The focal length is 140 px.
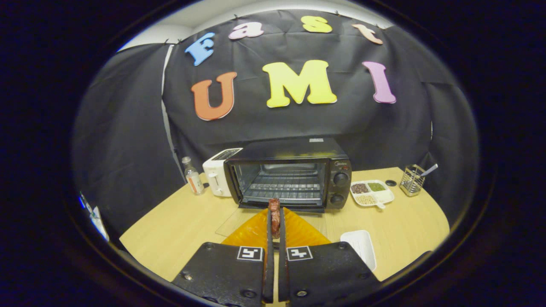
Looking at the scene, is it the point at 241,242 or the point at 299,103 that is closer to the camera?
the point at 241,242

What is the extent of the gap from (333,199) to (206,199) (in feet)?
1.556

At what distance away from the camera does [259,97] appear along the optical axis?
0.649 metres

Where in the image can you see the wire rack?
(284, 190)

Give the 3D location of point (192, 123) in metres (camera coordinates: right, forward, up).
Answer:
(-0.542, 0.739, 0.238)

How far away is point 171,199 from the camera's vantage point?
47.6 cm

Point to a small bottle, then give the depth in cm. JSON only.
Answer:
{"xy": [193, 176], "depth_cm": 49.9}

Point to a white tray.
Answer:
(362,247)

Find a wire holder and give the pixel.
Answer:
[412,180]

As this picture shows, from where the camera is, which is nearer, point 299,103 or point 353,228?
point 353,228

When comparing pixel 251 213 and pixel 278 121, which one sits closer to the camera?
pixel 251 213

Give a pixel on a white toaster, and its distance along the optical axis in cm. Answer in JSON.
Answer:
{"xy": [217, 176], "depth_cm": 46.4}

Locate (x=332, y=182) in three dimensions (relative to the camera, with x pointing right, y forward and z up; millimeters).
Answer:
(138, 316, -76)

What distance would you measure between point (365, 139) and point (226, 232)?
774 millimetres

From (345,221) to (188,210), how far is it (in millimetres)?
557

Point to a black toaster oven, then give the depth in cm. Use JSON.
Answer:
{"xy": [294, 175], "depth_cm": 53.9}

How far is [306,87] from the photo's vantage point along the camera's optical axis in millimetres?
600

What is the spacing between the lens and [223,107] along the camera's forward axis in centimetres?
68.3

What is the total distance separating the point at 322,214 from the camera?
362 millimetres

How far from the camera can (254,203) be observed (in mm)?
408

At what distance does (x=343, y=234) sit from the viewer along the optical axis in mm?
263

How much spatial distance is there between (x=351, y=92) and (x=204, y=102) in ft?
2.715

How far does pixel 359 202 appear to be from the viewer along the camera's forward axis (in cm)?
35.5
